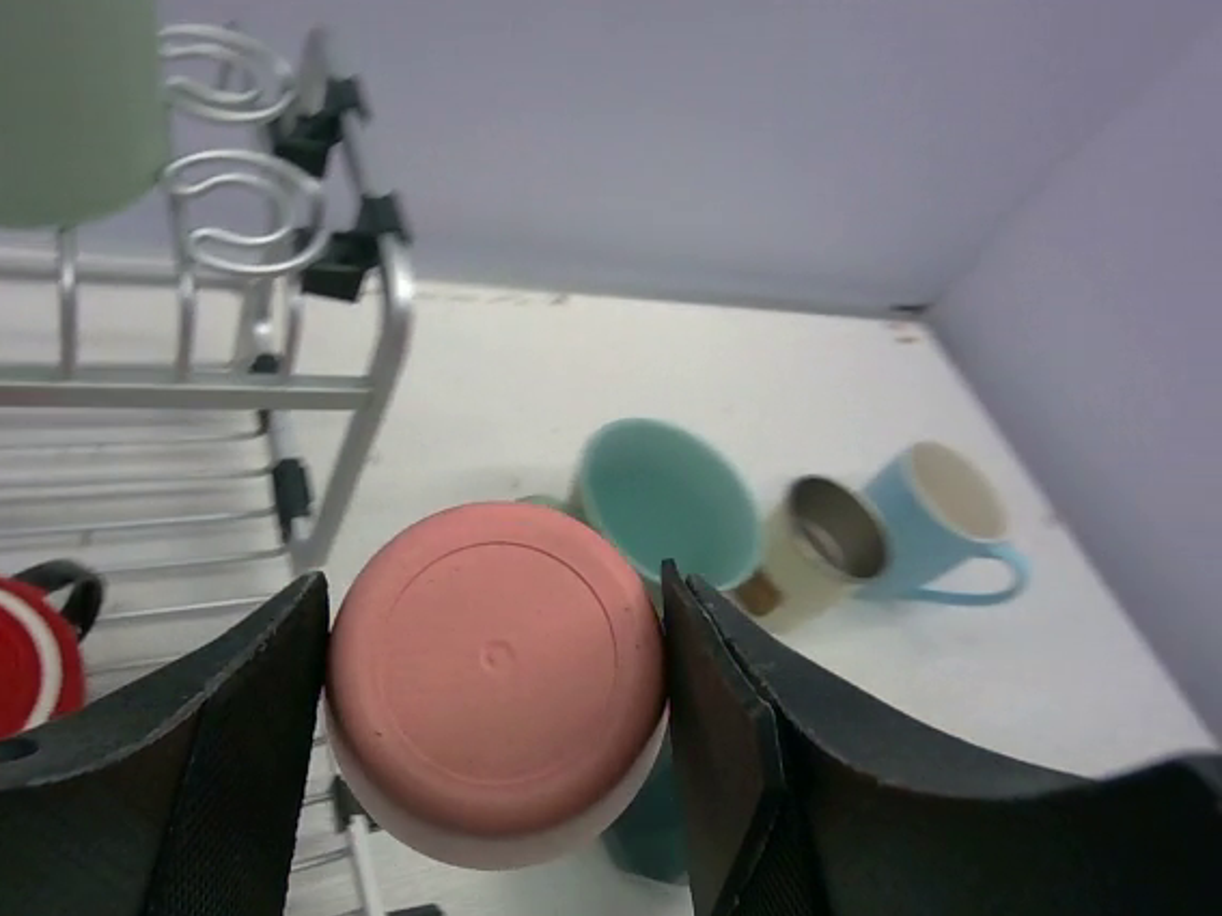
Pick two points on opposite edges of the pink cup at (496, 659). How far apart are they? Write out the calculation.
Physical size ≈ 5.8 cm
Opposite edges: (496, 503), (496, 867)
Apparent size = 867 − 503 = 364 px
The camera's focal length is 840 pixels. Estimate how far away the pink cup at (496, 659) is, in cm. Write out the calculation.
Distance = focal length × physical size ÷ apparent size = 840 × 5.8 ÷ 364 = 13.4 cm
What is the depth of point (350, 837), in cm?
31.8
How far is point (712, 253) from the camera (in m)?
0.755
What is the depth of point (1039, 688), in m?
0.620
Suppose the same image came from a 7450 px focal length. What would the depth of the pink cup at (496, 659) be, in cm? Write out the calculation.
Distance = focal length × physical size ÷ apparent size = 7450 × 5.8 ÷ 364 = 118.7 cm
